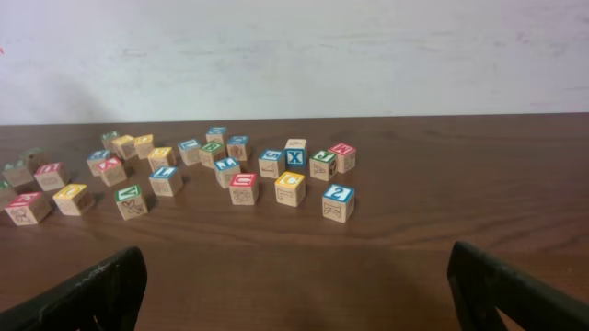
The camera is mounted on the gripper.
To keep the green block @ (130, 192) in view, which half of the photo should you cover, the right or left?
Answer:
right
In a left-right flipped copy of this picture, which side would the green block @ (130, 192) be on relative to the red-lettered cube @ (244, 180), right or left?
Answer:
right
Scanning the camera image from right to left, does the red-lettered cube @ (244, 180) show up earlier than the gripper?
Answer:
no
